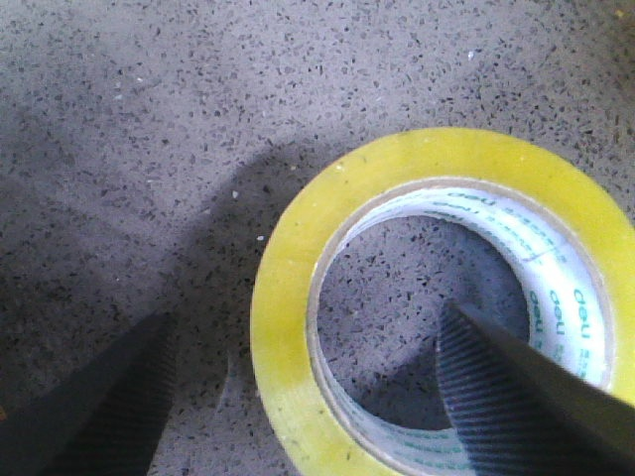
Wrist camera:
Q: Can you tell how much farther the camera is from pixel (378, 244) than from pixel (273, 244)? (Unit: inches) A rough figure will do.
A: 2 inches.
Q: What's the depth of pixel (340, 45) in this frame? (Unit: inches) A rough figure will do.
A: 8 inches.
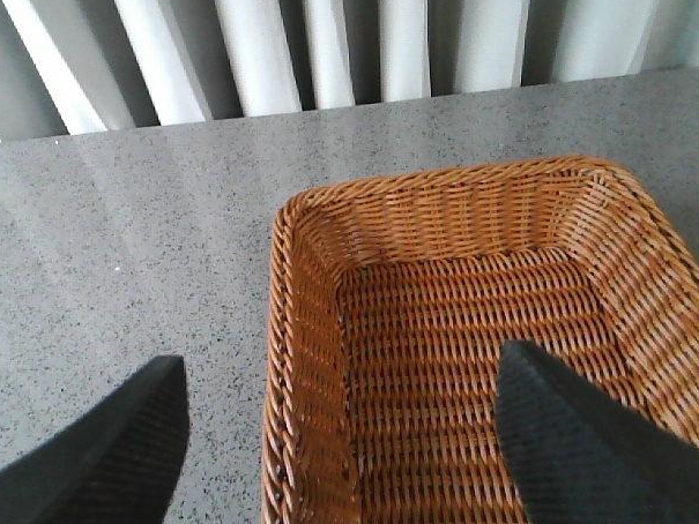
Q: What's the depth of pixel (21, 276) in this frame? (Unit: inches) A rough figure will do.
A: 18 inches.
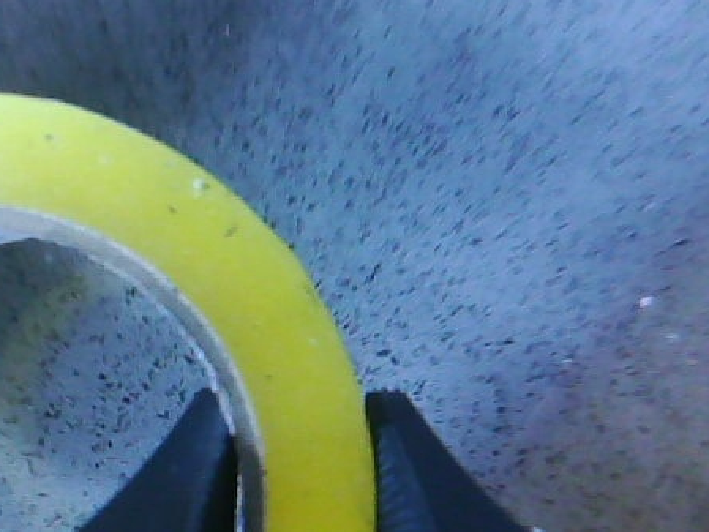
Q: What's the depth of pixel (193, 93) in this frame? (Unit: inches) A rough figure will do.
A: 9 inches.
